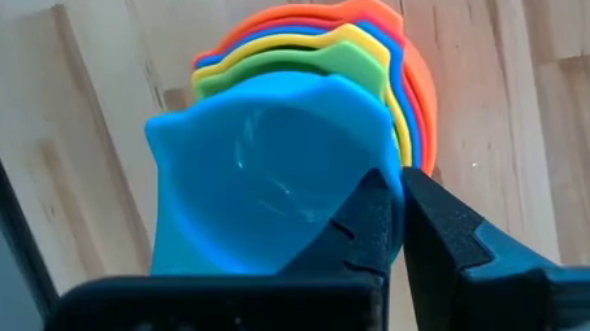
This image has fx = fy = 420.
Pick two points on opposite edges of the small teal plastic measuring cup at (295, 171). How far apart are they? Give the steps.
True size: about 6.1 cm
Opposite edges: (159, 177), (399, 168)
Apparent size = sqrt((399 - 159)^2 + (177 - 168)^2) = 240 px
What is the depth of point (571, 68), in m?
0.163
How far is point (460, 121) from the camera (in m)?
0.180
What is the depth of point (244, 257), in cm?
11.4
